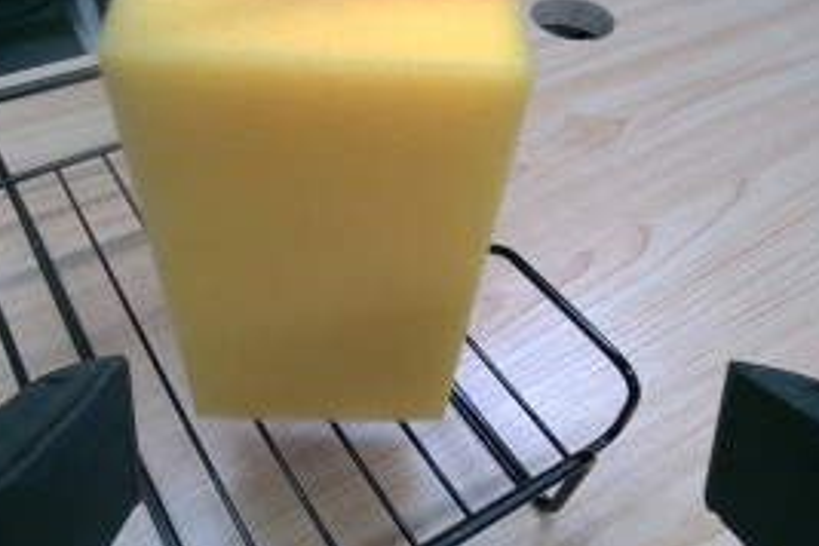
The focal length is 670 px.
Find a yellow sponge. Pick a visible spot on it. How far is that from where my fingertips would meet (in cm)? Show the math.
Where the fingertips would meet: at (412, 394), depth ≈ 11.4 cm
Yellow sponge: at (320, 194), depth ≈ 12.1 cm
Ahead = object depth - fingertip depth = 12.1 - 11.4 = 0.7 cm
Right of the fingertips ≈ -1.6 cm
Down from the fingertips ≈ -3.6 cm
Straight-line distance = sqrt(ahead^2 + right^2 + down^2) = sqrt(0.7^2 + (-1.6)^2 + (-3.6)^2) = 4.0 cm
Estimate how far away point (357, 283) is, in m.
0.140
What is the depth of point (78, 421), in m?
0.079
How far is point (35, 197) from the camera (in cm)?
28.4
